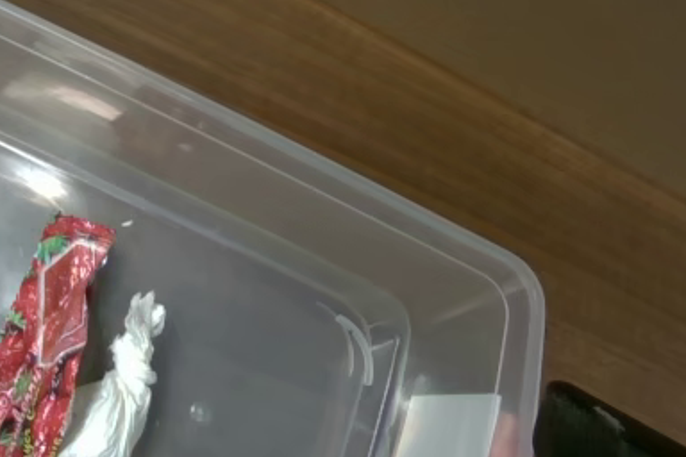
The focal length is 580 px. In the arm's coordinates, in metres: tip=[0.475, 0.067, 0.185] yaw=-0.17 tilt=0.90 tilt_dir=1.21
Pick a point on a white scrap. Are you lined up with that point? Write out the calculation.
White scrap: at (113, 411)
Spot straight below the gripper: (158, 448)
Error right in the picture: about -0.023 m
Error up in the picture: about 0.013 m
Picture right, in the arm's axes = (cos(yaw), sin(yaw)) = (cos(-0.17), sin(-0.17)) = (0.986, -0.169)
Picture up, in the arm's axes = (-sin(yaw), cos(yaw)) = (0.169, 0.986)
Move = error right * picture right + error up * picture up = -0.023 * (0.986, -0.169) + 0.013 * (0.169, 0.986) = (-0.020, 0.017) m
Goal = tip + move = (0.475, 0.067) + (-0.020, 0.017) = (0.455, 0.084) m
Length of the move = sqrt((-0.020)^2 + 0.017^2) = 0.026 m
Lined up (within 0.02 m)? 0.026 >= 0.02, so no
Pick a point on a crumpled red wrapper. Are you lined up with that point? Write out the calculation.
Crumpled red wrapper: at (45, 340)
Spot straight below the gripper: (158, 448)
Error right in the picture: about -0.054 m
Error up in the picture: about 0.041 m
Picture right, in the arm's axes = (cos(yaw), sin(yaw)) = (cos(-0.17), sin(-0.17)) = (0.986, -0.169)
Picture up, in the arm's axes = (-sin(yaw), cos(yaw)) = (0.169, 0.986)
Move = error right * picture right + error up * picture up = -0.054 * (0.986, -0.169) + 0.041 * (0.169, 0.986) = (-0.046, 0.050) m
Goal = tip + move = (0.475, 0.067) + (-0.046, 0.050) = (0.429, 0.117) m
Length of the move = sqrt((-0.046)^2 + 0.050^2) = 0.068 m
Lined up (within 0.02 m)? 0.068 >= 0.02, so no
